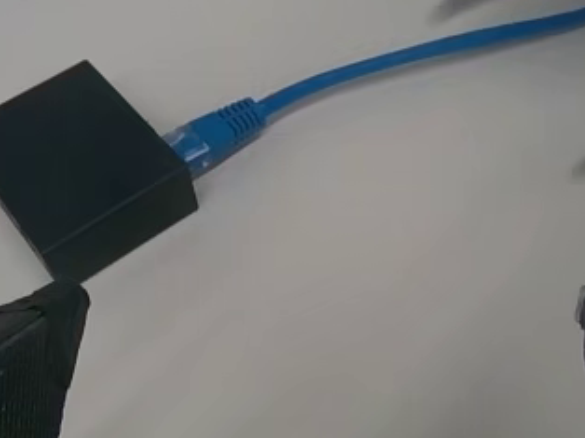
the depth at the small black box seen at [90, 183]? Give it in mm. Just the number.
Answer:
202
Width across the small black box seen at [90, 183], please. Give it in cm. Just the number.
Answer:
4.6
